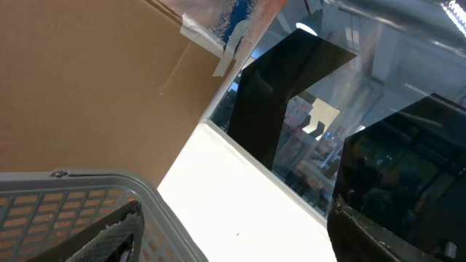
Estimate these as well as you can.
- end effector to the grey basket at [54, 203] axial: 22.6 centimetres
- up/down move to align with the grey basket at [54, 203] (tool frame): down by 20.8 centimetres
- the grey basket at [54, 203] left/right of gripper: left
